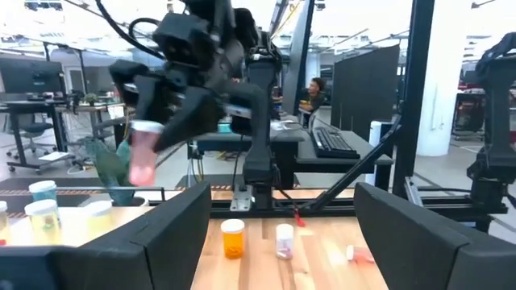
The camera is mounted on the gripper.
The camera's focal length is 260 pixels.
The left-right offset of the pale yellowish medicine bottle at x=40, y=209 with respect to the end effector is 0.254 metres left.
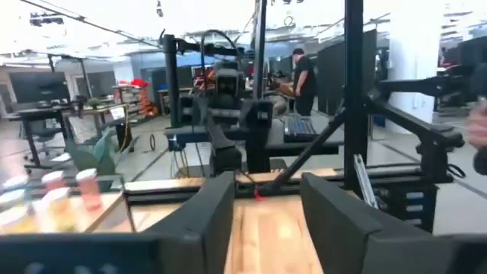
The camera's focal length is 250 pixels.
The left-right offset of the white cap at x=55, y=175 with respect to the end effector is 0.324 metres left.
